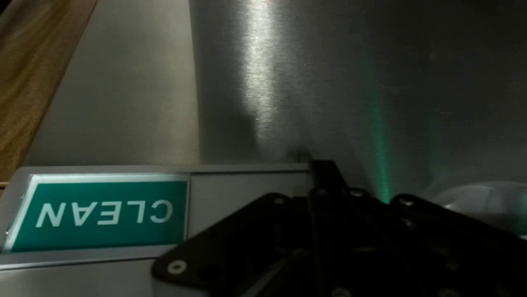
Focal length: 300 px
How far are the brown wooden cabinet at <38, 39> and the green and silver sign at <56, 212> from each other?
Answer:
roughly 19.9cm
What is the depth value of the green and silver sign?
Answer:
roughly 14.8cm
